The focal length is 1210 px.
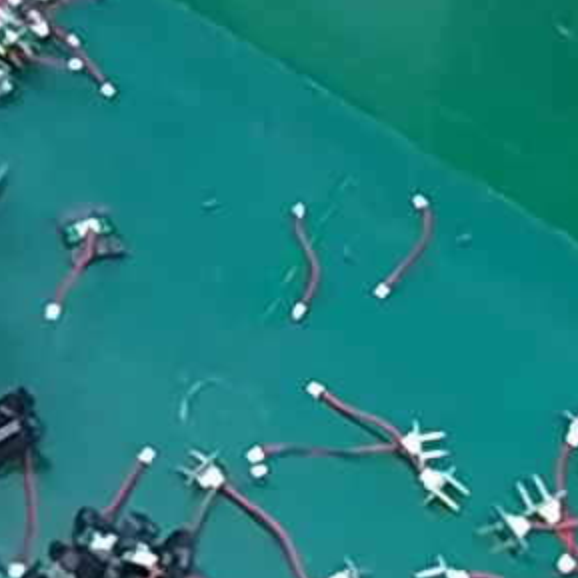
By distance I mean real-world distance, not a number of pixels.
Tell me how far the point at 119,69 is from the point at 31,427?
0.670ft

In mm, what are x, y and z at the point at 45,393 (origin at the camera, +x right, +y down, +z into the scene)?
(-86, 37, 426)

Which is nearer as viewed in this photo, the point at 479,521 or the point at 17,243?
the point at 479,521

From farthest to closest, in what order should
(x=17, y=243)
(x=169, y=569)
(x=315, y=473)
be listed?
1. (x=17, y=243)
2. (x=315, y=473)
3. (x=169, y=569)

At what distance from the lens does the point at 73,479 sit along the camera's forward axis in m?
0.403

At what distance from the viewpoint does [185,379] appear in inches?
17.01

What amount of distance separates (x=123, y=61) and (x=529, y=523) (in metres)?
0.283

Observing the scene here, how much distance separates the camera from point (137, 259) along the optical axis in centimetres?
47.1

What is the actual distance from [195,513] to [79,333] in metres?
0.089

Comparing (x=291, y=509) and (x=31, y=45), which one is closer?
(x=291, y=509)

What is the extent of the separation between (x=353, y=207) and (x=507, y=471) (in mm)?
135

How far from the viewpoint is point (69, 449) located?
41.2cm

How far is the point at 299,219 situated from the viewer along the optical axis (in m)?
0.484

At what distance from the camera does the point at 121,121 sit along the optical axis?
0.526 m

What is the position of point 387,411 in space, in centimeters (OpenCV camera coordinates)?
(3.4, 4.3, 42.6)

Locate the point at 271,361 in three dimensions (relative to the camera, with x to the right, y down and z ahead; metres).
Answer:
(-0.007, 0.026, 0.439)

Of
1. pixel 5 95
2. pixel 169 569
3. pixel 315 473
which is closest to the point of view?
pixel 169 569

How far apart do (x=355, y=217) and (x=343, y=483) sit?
126 mm

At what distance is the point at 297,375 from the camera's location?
1.426ft

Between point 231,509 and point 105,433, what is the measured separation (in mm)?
53

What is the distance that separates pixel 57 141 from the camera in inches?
20.23

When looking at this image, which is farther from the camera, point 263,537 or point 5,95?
point 5,95

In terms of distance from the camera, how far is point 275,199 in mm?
495
